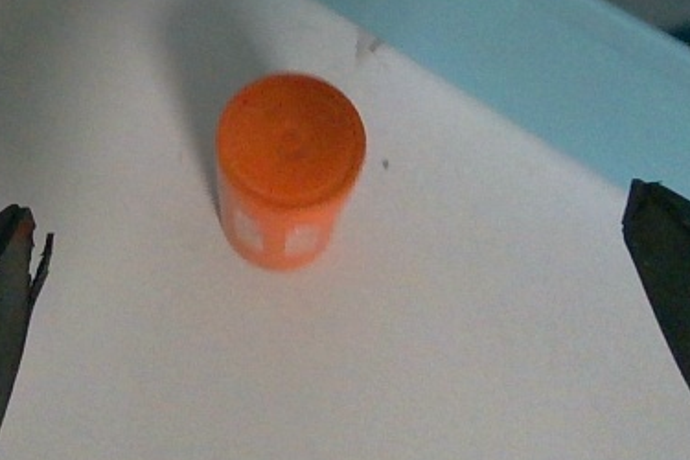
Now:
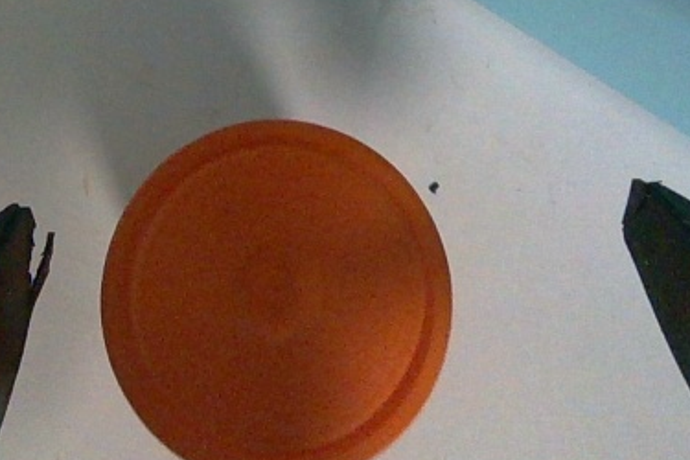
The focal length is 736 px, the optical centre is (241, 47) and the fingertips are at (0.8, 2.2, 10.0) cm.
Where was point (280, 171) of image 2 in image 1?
[296, 95]
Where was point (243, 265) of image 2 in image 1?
[278, 129]
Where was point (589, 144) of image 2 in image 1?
[487, 145]
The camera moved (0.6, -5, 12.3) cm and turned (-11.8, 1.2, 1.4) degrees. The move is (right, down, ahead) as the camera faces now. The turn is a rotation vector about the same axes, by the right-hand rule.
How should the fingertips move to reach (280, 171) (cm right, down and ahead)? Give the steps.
In image 1: (296, 95)
Lens distortion: small
Corrected for the turn = (296, 95) rotated by (11.8, -1.2, -1.4) degrees = (280, -58)
Shift in y = -58 - 171 = -229 px
Pixels from centre = -58 - 47 = -105 px
Depth = (focal length · move down - pixels from centre · move ahead) / shift = (736 · (-5) - (-105) · 12.3) / (-229) = (-3680 - (-1291.5)) / (-229) = -2388.5 / (-229) = 10.4 cm
Right of the camera = (x - centre x) · depth / focal length = (280 - 241) · 10.4 / 736 = 0.6 cm
Down from the camera = (y - centre y) · depth / focal length = (171 - 47) · 10.4 / 736 = 1.8 cm
Offset = (right, down, depth) - fingertips = (0.6, 1.8, 10.4) - (0.8, 2.2, 10.0) = (-0.2, -0.4, 0.4) cm
Would closing now pinch that exact spot? maybe
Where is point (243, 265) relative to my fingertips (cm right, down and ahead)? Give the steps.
In image 1: (278, 129)
Lens distortion: small
Corrected for the turn = (278, 129) rotated by (11.8, -1.2, -1.4) degrees = (263, -24)
Shift in y = -24 - 265 = -289 px
Pixels from centre = -24 - 47 = -71 px
Depth = (focal length · move down - pixels from centre · move ahead) / shift = (736 · (-5) - (-71) · 12.3) / (-289) = (-3680 - (-873.3)) / (-289) = -2806.7 / (-289) = 9.7 cm
Right of the camera = (x - centre x) · depth / focal length = (243 - 241) · 9.7 / 736 = 0.0 cm
Down from the camera = (y - centre y) · depth / focal length = (265 - 47) · 9.7 / 736 = 2.9 cm
Offset = (right, down, depth) - fingertips = (0.0, 2.9, 9.7) - (0.8, 2.2, 10.0) = (-0.8, 0.7, -0.3) cm
Would closing now pinch that exact spot? yes
